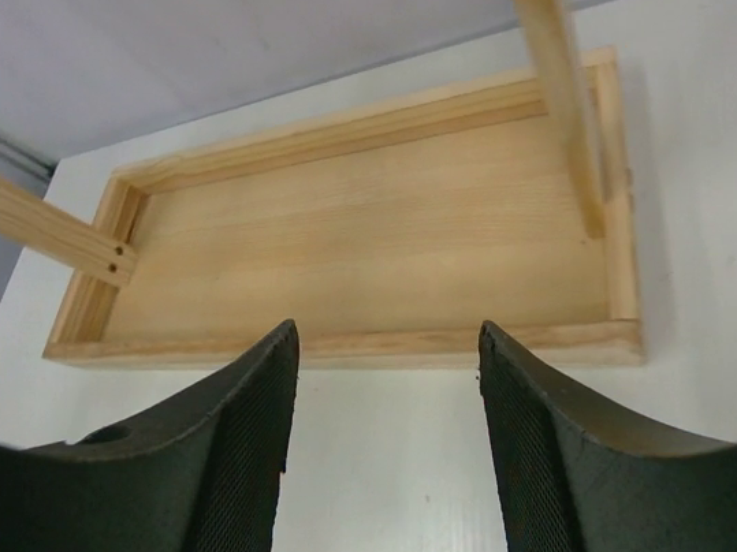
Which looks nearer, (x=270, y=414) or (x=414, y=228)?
(x=270, y=414)

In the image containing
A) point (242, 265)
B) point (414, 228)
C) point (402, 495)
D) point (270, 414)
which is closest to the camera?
point (270, 414)

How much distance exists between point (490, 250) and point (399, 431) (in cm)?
15.7

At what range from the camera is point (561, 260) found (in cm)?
39.4

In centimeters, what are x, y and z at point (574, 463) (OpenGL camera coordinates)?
(2.7, -2.5, -7.0)

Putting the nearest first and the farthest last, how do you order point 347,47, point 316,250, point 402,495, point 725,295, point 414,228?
point 725,295, point 402,495, point 414,228, point 316,250, point 347,47

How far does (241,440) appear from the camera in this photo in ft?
0.303

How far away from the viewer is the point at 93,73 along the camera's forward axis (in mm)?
682

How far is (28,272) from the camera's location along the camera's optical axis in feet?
2.468

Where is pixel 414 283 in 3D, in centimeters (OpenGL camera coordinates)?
(3.9, -0.6, -44.8)

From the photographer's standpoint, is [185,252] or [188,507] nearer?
[188,507]

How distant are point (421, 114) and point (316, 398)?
26.5 cm

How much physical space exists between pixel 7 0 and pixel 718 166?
2.378 feet

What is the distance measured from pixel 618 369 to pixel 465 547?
6.13 inches

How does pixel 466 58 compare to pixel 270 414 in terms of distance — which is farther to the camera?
pixel 466 58

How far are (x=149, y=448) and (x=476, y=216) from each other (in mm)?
403

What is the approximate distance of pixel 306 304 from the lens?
1.618 feet

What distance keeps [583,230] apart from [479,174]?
107 mm

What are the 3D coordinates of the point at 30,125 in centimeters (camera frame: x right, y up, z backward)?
(-49.8, 22.3, -79.6)

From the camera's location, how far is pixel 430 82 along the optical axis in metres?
0.541

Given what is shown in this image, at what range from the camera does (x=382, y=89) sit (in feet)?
1.872

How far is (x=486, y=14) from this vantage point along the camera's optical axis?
534 millimetres

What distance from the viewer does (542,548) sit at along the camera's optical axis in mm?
86
